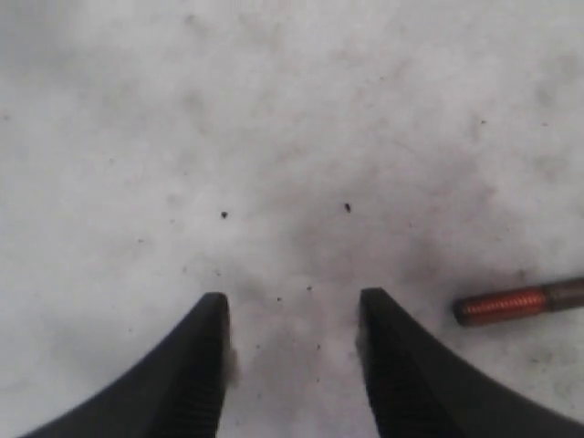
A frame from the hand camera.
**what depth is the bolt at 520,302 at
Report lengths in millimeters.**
roughly 149 mm

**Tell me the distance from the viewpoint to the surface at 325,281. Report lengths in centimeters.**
roughly 15 cm

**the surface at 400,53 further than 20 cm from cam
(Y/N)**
N

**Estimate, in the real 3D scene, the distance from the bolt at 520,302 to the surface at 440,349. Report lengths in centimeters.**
roughly 8 cm

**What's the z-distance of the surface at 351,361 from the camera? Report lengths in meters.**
roughly 0.16 m

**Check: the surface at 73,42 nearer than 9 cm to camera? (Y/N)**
N

